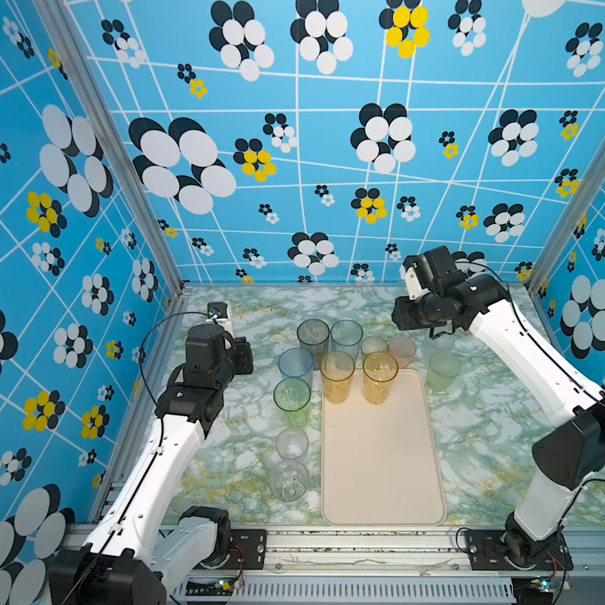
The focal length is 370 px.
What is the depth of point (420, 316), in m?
0.70
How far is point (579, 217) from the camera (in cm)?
102.5
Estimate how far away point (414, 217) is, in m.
1.08
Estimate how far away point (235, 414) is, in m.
0.94
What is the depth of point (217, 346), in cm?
60.0
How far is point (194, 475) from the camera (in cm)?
84.9
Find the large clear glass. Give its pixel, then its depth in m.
(289, 479), 0.838 m
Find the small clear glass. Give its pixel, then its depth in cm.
(292, 442), 89.0 cm
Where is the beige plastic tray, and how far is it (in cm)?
(378, 463), 85.7 cm
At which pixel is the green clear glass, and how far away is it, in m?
(292, 402), 0.836 m
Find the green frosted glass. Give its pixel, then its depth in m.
(439, 380), 0.977 m
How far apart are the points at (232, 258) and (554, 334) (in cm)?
104.1
